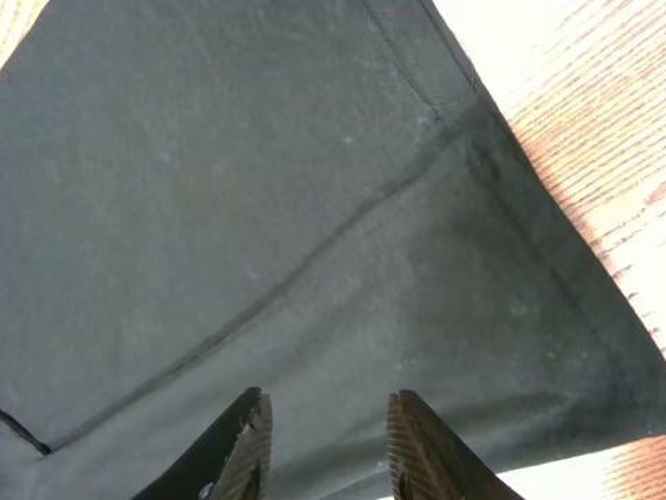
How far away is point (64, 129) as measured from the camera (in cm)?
24.4

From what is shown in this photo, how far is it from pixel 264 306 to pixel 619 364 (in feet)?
0.567

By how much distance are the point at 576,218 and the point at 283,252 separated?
13.5cm

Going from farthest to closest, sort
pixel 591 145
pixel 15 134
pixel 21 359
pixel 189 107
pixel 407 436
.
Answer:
pixel 21 359 → pixel 15 134 → pixel 189 107 → pixel 591 145 → pixel 407 436

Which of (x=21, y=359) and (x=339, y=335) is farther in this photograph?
(x=21, y=359)

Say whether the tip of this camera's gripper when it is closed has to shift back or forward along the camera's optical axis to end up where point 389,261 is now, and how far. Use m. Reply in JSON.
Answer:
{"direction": "forward", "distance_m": 0.122}

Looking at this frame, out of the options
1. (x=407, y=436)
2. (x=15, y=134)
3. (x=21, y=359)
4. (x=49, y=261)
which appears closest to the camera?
(x=407, y=436)

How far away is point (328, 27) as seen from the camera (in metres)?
0.189

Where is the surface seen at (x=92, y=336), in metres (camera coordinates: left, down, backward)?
(0.158, 0.057, -0.292)

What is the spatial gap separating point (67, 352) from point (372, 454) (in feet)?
0.705

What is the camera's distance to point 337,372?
24.6cm

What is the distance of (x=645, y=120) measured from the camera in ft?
0.553

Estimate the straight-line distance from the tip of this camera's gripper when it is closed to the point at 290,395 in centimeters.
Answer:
17.5

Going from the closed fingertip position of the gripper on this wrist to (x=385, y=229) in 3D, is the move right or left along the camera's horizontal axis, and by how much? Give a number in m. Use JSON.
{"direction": "right", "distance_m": 0.026}

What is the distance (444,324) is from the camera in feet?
0.719

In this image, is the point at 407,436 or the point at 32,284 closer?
the point at 407,436

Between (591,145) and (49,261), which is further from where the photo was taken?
(49,261)

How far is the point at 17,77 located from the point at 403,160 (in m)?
0.216

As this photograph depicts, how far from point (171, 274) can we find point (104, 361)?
0.307ft

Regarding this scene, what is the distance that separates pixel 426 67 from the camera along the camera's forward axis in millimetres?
184

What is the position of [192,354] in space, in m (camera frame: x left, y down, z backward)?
(0.086, 0.064, -0.273)

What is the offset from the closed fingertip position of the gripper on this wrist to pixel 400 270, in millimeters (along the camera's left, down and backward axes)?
(-33, -25, -122)

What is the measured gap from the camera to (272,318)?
247 millimetres

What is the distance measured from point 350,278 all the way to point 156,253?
0.374 ft

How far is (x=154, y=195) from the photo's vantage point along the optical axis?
242 mm

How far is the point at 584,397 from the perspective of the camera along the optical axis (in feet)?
0.694

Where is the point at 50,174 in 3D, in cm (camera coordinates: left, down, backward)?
(16.4, -4.4, -25.8)
